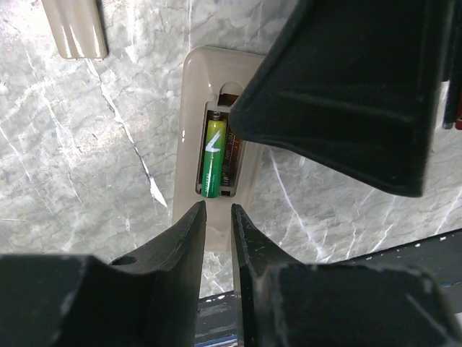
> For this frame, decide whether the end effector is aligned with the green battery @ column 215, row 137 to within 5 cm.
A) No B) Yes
B) Yes
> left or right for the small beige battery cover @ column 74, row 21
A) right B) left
B) left
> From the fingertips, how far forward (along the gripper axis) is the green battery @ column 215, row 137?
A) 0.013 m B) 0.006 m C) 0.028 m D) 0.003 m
C) 0.028 m
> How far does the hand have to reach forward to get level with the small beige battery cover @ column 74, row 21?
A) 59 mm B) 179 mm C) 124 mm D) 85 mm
A) 59 mm
